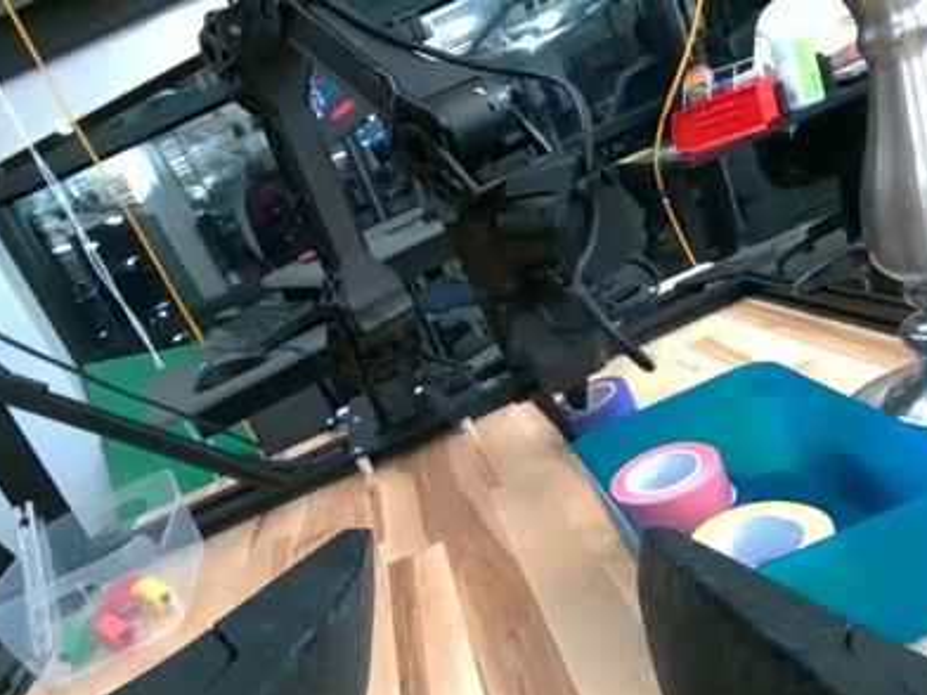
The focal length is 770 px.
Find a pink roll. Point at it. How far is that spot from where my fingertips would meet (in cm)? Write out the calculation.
Where the fingertips would meet: at (522, 562), depth ≈ 10.9 cm
Pink roll: at (670, 488), depth ≈ 35.8 cm
Ahead = object depth - fingertip depth = 35.8 - 10.9 = 24.9 cm
Right of the fingertips ≈ 9.3 cm
Down from the fingertips ≈ 0.8 cm
Total distance = √(ahead² + right² + down²) = √(24.9² + 9.3² + 0.8²) = 26.6 cm
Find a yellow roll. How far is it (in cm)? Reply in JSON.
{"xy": [757, 530], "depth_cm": 33.6}
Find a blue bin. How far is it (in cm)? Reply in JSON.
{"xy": [817, 450], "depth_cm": 41.7}
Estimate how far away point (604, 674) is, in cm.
36.7
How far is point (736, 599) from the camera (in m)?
0.082
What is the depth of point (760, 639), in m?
0.074
